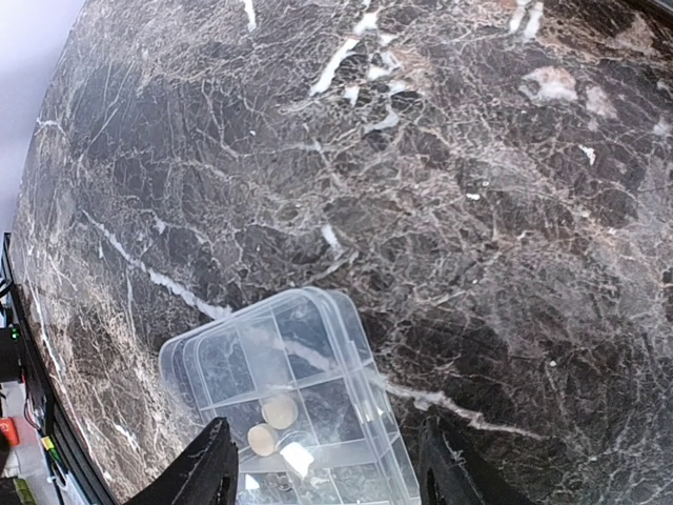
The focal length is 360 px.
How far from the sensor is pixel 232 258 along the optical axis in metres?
0.136

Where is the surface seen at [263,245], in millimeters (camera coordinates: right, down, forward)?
(-23, -3, 128)

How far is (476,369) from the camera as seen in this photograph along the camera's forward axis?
3.55 inches

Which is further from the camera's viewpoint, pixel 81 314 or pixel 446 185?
pixel 81 314

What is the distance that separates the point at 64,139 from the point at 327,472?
328 mm

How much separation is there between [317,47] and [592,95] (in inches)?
3.77

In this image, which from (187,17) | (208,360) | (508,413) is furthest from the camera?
(187,17)

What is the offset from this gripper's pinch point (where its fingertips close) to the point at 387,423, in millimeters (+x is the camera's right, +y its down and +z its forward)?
(18, 1, 8)

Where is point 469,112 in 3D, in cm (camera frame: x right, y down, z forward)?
(4.1, -4.1, 9.3)

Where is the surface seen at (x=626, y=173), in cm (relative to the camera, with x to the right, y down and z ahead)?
(7.9, -2.1, 7.1)

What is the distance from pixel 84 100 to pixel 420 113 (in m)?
0.281

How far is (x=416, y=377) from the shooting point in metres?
0.099

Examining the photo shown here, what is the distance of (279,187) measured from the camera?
0.413 ft

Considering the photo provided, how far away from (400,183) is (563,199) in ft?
0.155

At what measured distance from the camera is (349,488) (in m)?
0.107

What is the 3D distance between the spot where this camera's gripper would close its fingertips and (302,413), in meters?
0.026

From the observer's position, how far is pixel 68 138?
0.247 m

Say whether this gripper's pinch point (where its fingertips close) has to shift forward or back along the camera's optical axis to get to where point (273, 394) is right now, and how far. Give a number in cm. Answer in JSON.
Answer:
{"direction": "forward", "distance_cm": 3.0}

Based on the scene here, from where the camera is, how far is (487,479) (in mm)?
60

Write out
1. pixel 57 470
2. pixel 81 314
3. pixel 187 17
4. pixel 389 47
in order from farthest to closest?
pixel 57 470
pixel 81 314
pixel 187 17
pixel 389 47

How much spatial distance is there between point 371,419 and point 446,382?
0.027 metres

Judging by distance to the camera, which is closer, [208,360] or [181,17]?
[208,360]

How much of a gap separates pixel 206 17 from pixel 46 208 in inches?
9.56

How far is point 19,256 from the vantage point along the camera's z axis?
0.329m

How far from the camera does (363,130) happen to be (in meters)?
0.110

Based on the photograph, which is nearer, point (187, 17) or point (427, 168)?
point (427, 168)

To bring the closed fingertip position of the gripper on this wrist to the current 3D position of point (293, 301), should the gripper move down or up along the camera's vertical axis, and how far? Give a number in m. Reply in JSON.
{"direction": "up", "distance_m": 0.036}
